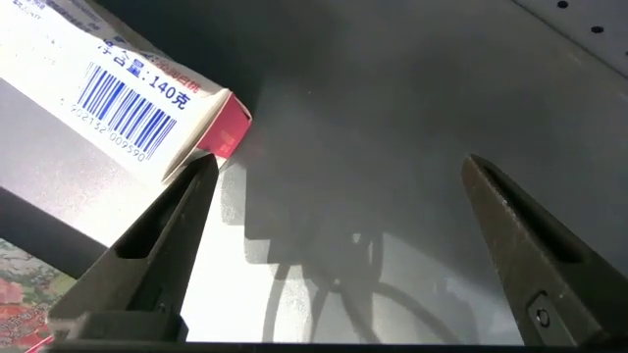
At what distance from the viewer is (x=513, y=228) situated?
0.292 feet

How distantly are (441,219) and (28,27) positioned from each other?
0.206m

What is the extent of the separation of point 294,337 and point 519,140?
175 mm

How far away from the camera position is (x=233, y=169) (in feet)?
0.568

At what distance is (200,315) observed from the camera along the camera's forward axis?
0.173 metres

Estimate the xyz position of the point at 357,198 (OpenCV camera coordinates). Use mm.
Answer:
(25, 13, 182)

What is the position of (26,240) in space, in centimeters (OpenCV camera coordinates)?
(-14.3, 3.3, 15.8)

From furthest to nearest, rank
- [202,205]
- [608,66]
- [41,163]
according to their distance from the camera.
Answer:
[608,66] → [41,163] → [202,205]

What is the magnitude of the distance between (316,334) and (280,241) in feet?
0.188

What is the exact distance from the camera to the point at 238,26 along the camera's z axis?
0.172 meters

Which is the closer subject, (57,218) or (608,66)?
(57,218)

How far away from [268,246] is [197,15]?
13.0cm

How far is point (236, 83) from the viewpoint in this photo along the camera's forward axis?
17.3 centimetres

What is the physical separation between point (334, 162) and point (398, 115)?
46 mm

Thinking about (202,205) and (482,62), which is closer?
(202,205)

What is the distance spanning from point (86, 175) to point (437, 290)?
202 millimetres

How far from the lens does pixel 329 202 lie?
180 mm

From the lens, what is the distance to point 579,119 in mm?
195

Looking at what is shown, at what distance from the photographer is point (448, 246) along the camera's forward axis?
0.618 feet

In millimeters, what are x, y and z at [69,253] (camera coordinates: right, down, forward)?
(-123, 39, 160)

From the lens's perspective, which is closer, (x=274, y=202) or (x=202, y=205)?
(x=202, y=205)

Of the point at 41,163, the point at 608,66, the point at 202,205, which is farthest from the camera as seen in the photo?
the point at 608,66

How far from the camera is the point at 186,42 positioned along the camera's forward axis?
0.170 metres
